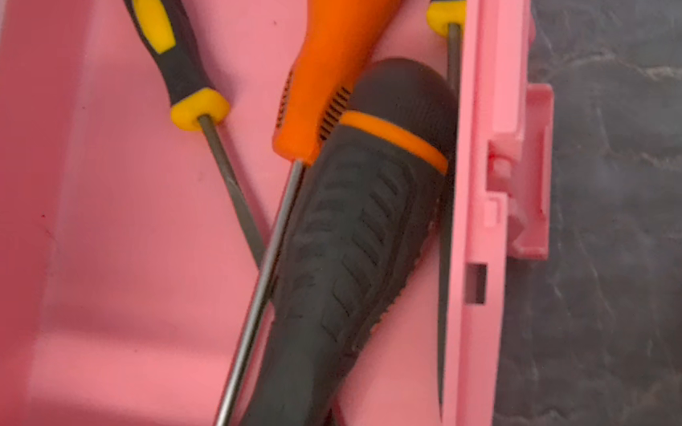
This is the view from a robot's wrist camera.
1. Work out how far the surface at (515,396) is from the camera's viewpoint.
Approx. 0.147 metres.
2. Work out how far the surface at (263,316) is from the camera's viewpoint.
Approx. 0.164 metres.
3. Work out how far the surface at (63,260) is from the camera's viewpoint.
Approx. 0.186 metres.
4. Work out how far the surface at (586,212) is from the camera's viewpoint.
Approx. 0.155 metres.
